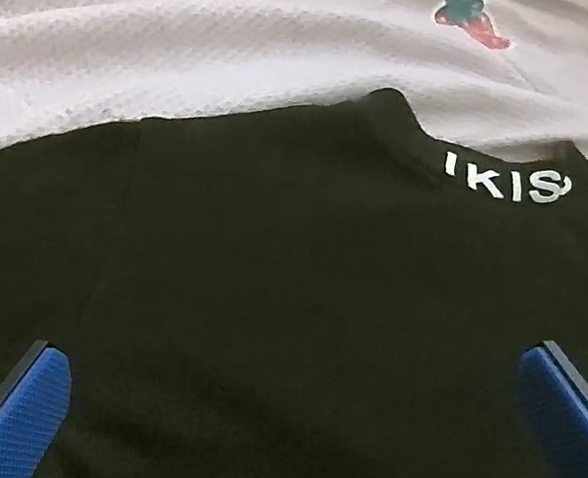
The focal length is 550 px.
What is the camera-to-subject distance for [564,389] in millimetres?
92

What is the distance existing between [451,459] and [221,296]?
0.102m

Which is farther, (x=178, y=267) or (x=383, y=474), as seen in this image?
(x=178, y=267)

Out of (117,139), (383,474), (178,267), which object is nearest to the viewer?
(383,474)

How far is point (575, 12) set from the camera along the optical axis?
41.9 cm

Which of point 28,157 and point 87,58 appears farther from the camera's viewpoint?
point 87,58

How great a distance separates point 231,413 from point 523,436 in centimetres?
11.3

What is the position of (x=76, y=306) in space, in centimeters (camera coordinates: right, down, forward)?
(-7.4, 2.3, 17.6)

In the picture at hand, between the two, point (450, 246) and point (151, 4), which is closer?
point (450, 246)

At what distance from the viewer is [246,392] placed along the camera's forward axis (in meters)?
0.179

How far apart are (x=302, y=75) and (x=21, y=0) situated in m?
0.160

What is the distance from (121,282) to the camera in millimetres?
187

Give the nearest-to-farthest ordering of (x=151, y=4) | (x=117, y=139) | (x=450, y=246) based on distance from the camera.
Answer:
(x=117, y=139), (x=450, y=246), (x=151, y=4)

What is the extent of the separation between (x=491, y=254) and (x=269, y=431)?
0.443 ft

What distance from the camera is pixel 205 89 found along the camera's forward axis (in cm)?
25.7

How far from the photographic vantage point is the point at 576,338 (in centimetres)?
23.4

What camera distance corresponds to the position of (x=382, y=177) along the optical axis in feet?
0.816

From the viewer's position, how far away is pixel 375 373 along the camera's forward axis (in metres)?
0.196

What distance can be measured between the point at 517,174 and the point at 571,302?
0.076 m

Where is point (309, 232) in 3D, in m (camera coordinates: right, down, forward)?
(0.006, -0.003, 0.222)

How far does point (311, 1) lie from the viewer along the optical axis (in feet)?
1.026

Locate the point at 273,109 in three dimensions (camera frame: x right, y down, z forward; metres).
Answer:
(-0.010, -0.060, 0.252)

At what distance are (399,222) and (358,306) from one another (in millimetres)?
49
